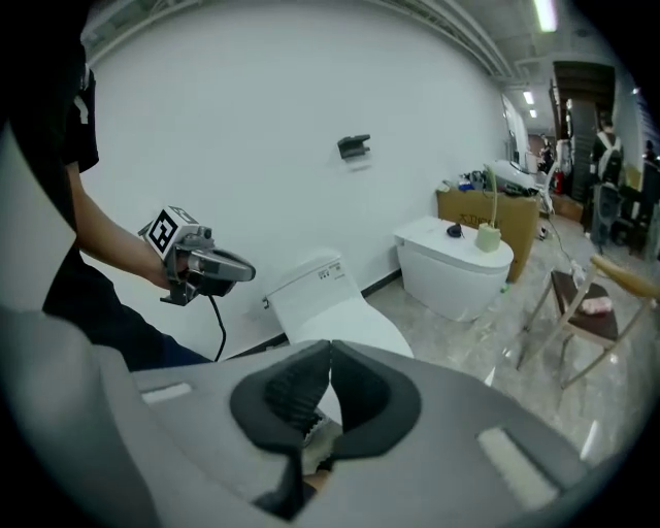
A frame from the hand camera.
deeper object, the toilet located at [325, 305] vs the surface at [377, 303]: the surface at [377, 303]
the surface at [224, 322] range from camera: 87.5 centimeters
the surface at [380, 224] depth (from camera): 108.2 centimeters
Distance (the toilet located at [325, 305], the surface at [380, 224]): 71.4 centimeters
